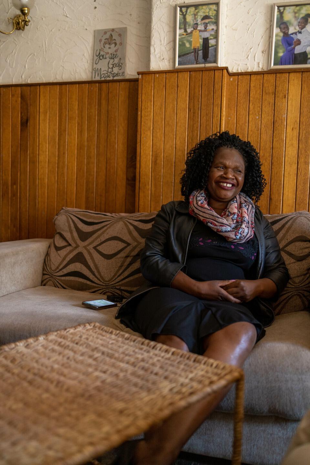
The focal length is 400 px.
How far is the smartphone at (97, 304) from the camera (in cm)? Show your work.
Edges: (84, 306), (116, 303)
Physical span parallel to the image plane ≈ 14.9 cm
Span in pixels = √((116 − 84)² + (306 − 303)²) = 32 px
Depth = focal length × physical span ÷ span in pixels = 400 × 14.9 ÷ 32 = 186.2 cm
